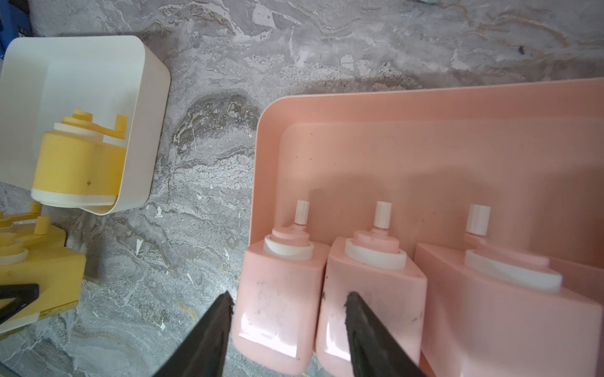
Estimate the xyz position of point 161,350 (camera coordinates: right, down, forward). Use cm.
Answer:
(-14.8, 17.8, 24.4)

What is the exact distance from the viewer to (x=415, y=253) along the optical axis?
17.6cm

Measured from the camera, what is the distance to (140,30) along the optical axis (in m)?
0.28

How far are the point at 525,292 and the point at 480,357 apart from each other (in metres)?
0.04

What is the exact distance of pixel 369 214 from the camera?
18.8 cm

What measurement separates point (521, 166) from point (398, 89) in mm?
108

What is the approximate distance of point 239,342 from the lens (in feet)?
0.44

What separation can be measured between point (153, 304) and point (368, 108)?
307 millimetres

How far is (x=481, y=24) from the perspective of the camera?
175mm

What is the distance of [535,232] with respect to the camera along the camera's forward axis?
0.16 m

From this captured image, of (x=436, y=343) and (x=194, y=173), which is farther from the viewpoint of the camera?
(x=194, y=173)

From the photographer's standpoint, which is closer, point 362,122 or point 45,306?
point 362,122

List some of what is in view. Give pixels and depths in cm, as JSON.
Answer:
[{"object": "pink storage box", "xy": [424, 130], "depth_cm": 18.0}, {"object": "end pink sharpener", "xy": [277, 293], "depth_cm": 12.6}]

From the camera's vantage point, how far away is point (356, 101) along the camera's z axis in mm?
167

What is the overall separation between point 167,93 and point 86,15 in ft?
0.69

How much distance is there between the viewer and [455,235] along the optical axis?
169 mm

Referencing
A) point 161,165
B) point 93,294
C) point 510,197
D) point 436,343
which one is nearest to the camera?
point 436,343

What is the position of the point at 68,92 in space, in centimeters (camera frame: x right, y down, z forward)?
(-33.1, -13.0, 31.5)
